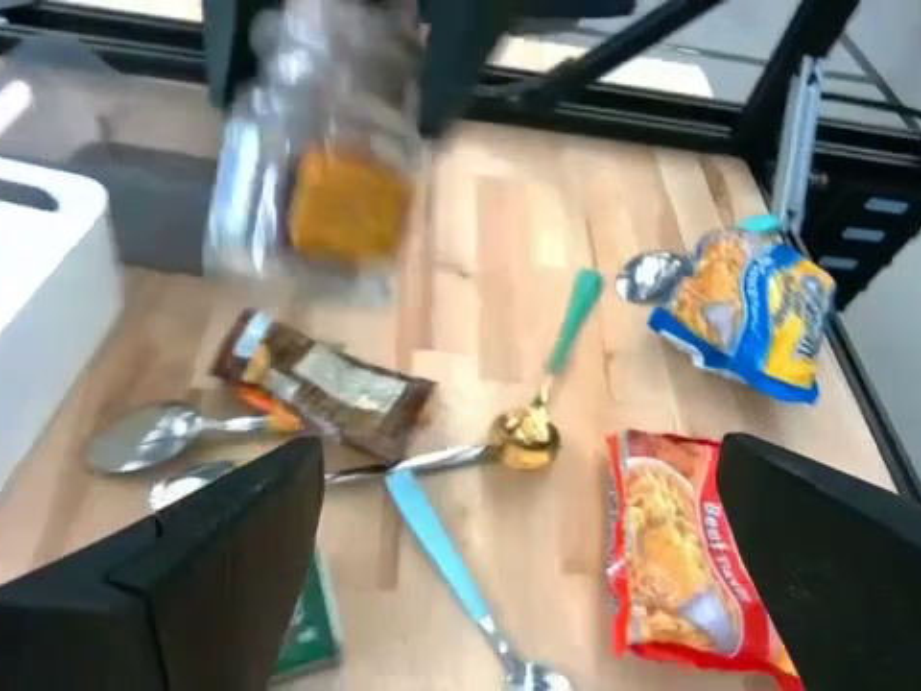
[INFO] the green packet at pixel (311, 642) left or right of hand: left
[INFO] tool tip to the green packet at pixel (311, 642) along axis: 11.0 centimeters
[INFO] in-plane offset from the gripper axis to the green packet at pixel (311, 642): 7.8 centimeters to the left, 15.3 centimeters down
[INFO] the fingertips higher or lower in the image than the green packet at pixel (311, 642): higher
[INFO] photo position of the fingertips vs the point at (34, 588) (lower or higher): higher
